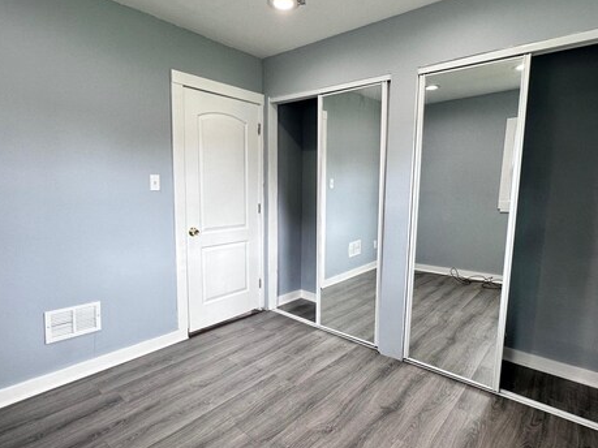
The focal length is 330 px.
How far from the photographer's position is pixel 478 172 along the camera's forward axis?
9.91 feet

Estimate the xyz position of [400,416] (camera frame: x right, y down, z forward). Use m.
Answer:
(0.59, 1.11, 1.87)

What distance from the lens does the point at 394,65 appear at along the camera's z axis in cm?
234

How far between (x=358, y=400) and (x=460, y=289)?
1748 millimetres

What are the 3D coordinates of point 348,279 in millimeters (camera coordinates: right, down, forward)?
(600, 665, 3893)

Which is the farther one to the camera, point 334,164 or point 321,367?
point 334,164

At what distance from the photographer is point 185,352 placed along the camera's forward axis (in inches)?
102

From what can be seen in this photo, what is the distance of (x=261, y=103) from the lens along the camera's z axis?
3207 mm

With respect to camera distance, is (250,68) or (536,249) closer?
(536,249)

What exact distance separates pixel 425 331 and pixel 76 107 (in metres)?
3.10

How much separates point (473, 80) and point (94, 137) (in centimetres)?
276

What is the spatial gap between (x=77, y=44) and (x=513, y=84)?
2933 millimetres

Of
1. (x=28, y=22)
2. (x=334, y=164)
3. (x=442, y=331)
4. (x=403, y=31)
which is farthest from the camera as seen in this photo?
(x=334, y=164)

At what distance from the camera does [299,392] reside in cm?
209

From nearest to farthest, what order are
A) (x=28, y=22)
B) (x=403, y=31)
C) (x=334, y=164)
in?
(x=28, y=22)
(x=403, y=31)
(x=334, y=164)

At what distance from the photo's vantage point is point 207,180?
2.85m

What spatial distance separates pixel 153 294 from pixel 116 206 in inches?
29.0

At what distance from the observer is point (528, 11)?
180cm

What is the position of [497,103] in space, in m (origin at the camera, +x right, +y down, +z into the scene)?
(1.68, -1.02, 2.72)

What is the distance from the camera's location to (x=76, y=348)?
2217mm

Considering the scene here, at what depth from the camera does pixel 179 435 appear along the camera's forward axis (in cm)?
174

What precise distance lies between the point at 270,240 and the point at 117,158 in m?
1.59

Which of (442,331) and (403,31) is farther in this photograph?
(442,331)
